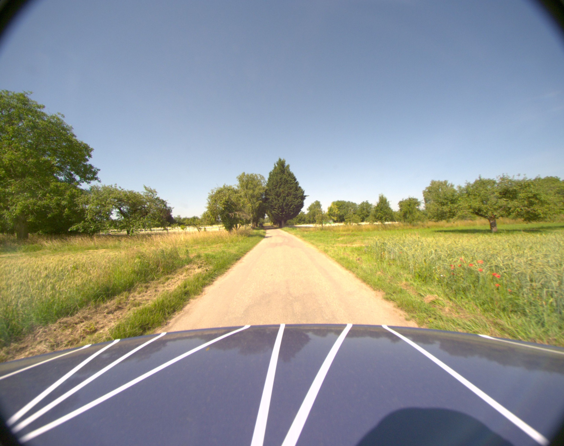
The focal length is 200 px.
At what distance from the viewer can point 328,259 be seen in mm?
8396

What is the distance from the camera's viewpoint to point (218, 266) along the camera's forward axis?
688 centimetres

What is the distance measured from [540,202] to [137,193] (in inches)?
1408

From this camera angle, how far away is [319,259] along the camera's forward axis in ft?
27.7

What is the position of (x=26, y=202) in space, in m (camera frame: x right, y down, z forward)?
(-25.09, -2.19, 19.34)

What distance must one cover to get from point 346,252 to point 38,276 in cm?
993

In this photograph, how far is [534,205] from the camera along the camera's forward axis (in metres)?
15.5

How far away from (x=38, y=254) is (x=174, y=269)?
17.1m

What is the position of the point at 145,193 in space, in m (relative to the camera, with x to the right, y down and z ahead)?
(-14.14, -3.23, 20.31)

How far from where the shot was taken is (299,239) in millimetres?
18902

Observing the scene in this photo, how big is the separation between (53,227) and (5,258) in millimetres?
14730

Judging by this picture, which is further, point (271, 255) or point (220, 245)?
point (220, 245)

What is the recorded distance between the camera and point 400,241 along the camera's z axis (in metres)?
7.30

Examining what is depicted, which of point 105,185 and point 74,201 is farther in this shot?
point 105,185

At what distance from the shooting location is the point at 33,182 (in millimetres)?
18336

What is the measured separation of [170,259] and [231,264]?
2.16 m

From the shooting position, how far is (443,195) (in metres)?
19.1

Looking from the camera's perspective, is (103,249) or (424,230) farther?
(424,230)

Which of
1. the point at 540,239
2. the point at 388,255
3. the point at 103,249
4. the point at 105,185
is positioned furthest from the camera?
the point at 105,185

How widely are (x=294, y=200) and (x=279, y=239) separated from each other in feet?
98.8

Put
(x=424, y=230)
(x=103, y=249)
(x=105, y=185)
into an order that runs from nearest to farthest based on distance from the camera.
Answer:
(x=103, y=249), (x=105, y=185), (x=424, y=230)

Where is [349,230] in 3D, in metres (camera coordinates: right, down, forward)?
(9.79, 0.77, 29.29)

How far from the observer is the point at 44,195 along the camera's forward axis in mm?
17025
